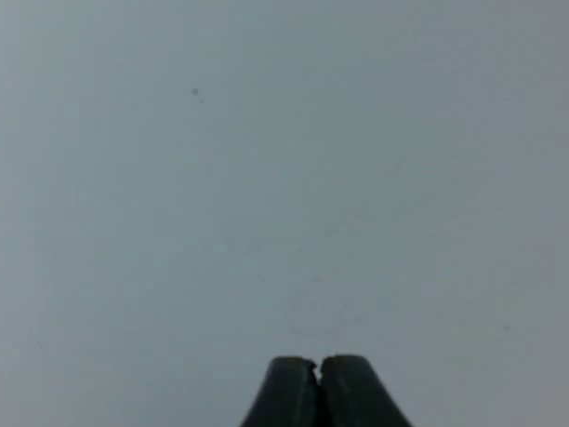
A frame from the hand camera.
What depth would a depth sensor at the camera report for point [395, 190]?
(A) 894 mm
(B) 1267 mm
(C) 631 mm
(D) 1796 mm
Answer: C
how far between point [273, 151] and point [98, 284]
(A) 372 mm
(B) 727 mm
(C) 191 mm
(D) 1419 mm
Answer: C
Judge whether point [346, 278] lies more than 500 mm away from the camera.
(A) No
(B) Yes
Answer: B
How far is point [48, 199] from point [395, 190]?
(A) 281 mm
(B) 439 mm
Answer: A
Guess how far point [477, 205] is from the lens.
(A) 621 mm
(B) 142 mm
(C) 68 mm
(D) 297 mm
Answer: A
